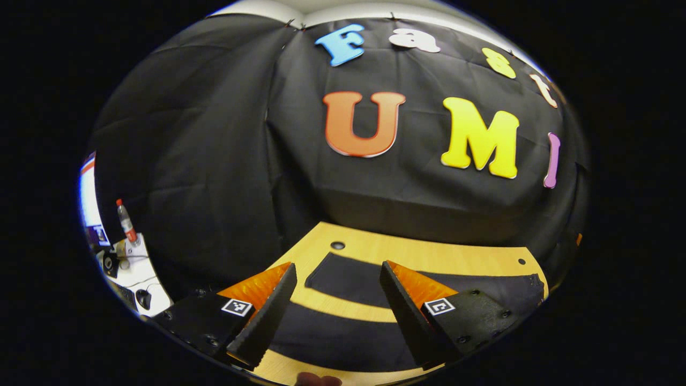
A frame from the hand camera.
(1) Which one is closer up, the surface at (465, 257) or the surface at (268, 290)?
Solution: surface at (268, 290)
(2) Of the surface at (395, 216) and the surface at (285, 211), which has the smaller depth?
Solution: surface at (395, 216)
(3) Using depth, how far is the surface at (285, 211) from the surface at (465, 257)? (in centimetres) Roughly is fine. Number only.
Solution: 76
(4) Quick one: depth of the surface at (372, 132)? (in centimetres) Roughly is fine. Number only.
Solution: 56
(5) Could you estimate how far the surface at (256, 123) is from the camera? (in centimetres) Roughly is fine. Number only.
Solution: 61
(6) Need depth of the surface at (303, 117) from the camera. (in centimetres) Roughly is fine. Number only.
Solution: 61
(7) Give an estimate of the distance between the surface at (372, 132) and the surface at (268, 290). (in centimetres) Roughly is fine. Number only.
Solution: 59
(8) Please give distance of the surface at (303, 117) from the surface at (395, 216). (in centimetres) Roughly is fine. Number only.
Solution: 57
